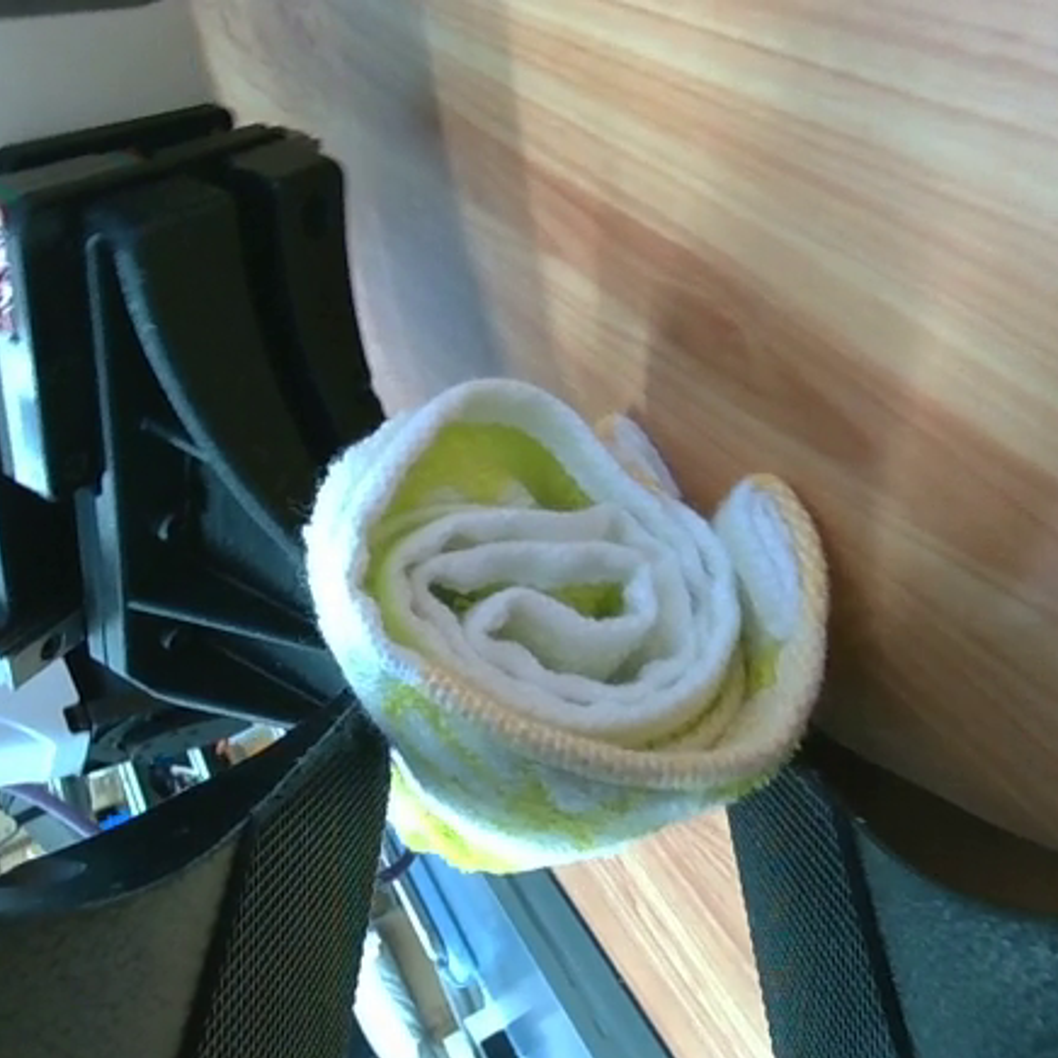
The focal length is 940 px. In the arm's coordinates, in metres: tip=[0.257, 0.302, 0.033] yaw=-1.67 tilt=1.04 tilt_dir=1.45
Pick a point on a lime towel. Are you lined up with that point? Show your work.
Lime towel: at (583, 661)
Spot straight below the gripper: (681, 645)
Gap right in the image ≈ 0.017 m (measured parallel to the ground, though from here the point appears left of the landing spot)
Gap up in the image ≈ 0.037 m
Image right, in the arm's axes = (cos(yaw), sin(yaw)) = (cos(-1.67), sin(-1.67)) = (-0.099, -0.995)
Image up, in the arm's axes = (-sin(yaw), cos(yaw)) = (0.995, -0.099)
Move = gap right * image right + gap up * image up = 0.017 * (-0.099, -0.995) + 0.037 * (0.995, -0.099) = (0.035, -0.021) m
New position = tip + move = (0.257, 0.302) + (0.035, -0.021) = (0.292, 0.281) m
Length of the move = sqrt(0.035^2 + (-0.021)^2) = 0.041 m
Lined up (within 0.02 m)? 0.041 >= 0.02, so no
